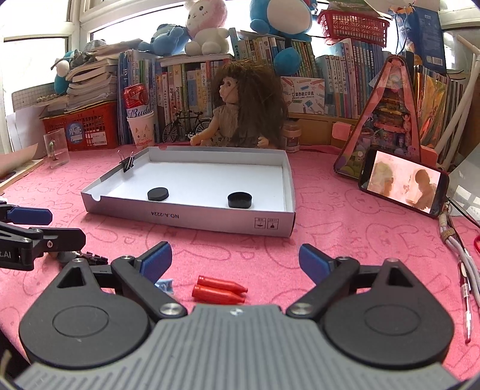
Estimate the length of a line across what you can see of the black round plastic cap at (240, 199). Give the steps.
Actual span ≈ 3.3 cm
Endpoints: (227, 199), (251, 200)
Span in the image = √((251 − 227)² + (200 − 199)²) = 24 px
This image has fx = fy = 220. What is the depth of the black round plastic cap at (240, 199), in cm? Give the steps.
Distance from the camera = focal length × actual span ÷ span in the image = 220 × 3.3 ÷ 24 = 30.2 cm
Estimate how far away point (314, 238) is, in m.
0.251
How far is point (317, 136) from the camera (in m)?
0.553
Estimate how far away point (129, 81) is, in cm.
54.7
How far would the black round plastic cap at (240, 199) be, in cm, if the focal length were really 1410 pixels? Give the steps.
Distance from the camera = focal length × actual span ÷ span in the image = 1410 × 3.3 ÷ 24 = 193.9 cm
